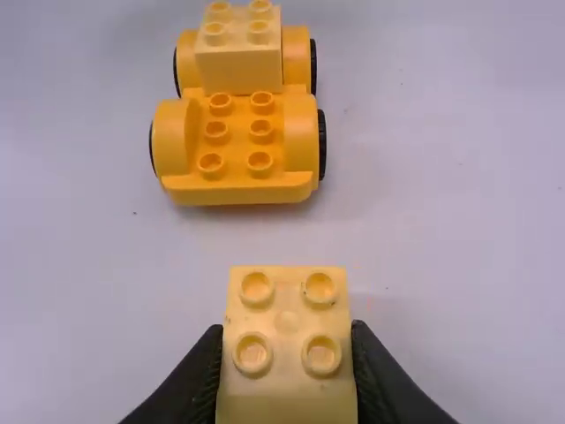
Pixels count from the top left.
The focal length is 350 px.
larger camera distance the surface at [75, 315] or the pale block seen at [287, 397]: The surface at [75, 315]
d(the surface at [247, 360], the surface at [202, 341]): 1.2 cm
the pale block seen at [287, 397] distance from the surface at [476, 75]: 17.9 cm
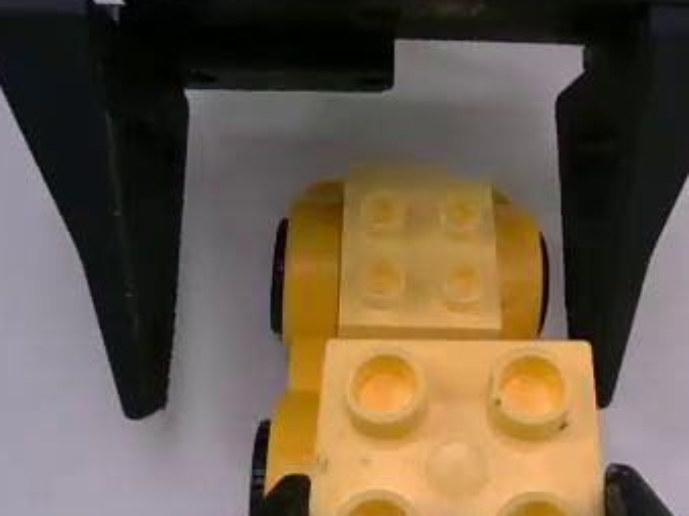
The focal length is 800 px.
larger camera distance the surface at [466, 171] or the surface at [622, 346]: The surface at [466, 171]
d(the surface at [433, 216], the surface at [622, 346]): 4.6 cm
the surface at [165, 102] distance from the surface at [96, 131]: 2.6 cm
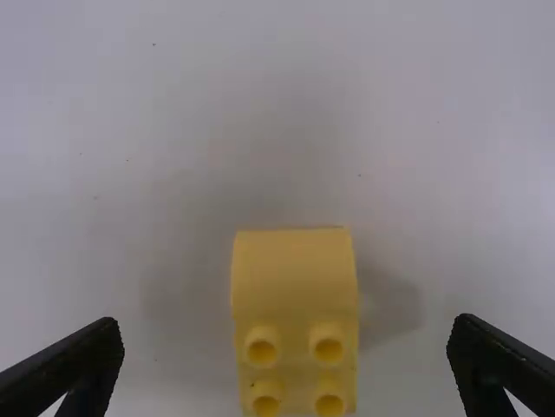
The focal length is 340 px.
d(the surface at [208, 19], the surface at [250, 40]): 1.2 cm
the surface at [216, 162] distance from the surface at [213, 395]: 8.1 cm
